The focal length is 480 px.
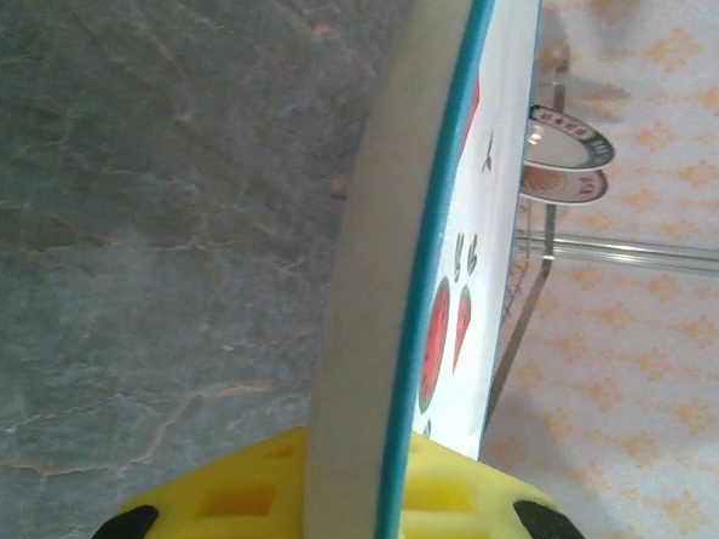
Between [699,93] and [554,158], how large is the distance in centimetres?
25.8

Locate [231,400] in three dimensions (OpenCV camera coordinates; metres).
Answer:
(-0.085, 0.087, 0.314)

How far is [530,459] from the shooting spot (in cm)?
80.1

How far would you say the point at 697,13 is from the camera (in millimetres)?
513

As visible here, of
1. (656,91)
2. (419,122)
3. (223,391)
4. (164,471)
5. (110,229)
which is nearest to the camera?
(419,122)

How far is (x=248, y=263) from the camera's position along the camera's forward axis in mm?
308

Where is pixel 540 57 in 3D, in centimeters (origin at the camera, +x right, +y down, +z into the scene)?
(23.2, -27.2, 61.7)

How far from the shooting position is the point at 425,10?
6.2 cm

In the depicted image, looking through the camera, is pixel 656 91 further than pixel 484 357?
Yes

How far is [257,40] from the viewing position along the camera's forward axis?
11.20 inches

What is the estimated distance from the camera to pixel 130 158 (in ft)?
0.734

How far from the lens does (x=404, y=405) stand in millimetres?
52

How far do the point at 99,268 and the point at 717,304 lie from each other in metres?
0.937

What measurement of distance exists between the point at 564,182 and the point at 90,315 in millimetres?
476

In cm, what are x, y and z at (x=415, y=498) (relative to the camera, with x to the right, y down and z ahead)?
(0.8, 3.4, 7.0)

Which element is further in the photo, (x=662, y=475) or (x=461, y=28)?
(x=662, y=475)

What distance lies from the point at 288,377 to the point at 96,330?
0.172 m

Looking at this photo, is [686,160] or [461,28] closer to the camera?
[461,28]

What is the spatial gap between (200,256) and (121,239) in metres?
0.051

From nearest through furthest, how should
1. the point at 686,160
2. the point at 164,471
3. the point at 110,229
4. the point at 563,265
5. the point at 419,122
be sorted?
the point at 419,122
the point at 110,229
the point at 164,471
the point at 686,160
the point at 563,265

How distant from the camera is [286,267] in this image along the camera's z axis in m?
0.344

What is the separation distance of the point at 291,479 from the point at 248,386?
27.2 cm

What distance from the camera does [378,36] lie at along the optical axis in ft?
1.336
